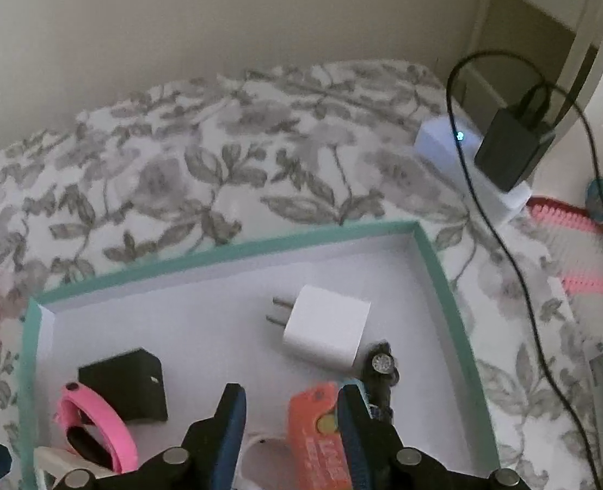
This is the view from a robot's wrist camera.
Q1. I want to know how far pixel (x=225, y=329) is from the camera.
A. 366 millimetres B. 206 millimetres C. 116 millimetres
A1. B

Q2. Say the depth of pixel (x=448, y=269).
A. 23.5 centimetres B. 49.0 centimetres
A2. A

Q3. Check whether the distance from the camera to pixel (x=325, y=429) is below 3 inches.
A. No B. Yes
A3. A

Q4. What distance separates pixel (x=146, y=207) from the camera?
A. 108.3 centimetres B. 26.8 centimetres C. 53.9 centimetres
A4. B

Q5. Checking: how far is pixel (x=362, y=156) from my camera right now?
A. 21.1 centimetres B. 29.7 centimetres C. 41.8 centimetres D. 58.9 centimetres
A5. B

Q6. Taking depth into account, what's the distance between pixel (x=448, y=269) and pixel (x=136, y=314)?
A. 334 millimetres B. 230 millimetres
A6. B

